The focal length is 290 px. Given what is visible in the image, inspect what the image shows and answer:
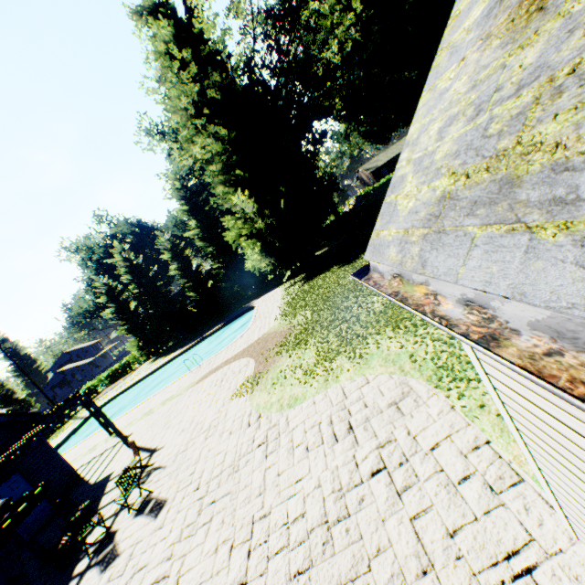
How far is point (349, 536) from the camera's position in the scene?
14.0 feet

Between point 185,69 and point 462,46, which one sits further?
point 185,69

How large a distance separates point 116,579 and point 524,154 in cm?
974

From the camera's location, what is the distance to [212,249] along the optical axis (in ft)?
115

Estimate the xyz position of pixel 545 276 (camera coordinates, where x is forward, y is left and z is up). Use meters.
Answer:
(1.00, -0.86, 0.05)

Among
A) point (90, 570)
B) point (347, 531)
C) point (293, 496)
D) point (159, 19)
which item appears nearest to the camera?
point (347, 531)

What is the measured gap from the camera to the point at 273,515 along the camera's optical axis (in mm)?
5375

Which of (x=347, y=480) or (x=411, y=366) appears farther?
(x=411, y=366)

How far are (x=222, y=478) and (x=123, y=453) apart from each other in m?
8.55

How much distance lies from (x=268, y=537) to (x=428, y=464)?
300 cm

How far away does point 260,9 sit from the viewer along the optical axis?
3634cm

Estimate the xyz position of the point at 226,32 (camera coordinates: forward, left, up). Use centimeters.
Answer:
(1669, 378, 1484)

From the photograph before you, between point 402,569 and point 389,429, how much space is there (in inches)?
85.9

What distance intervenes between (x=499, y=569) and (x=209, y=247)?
34.3 metres

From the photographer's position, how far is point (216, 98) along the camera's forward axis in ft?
67.2

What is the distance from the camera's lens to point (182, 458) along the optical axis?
9398 millimetres

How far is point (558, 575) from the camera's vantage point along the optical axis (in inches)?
111

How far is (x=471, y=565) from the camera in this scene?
10.6ft

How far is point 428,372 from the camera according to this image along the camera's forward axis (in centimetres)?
627

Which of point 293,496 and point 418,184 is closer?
point 418,184

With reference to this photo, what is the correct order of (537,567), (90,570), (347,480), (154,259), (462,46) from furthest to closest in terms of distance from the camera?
(154,259) > (90,570) > (347,480) > (537,567) > (462,46)

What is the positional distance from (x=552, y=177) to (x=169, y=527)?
29.7 feet

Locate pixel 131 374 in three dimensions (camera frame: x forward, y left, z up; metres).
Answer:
(36.88, 20.34, -10.31)
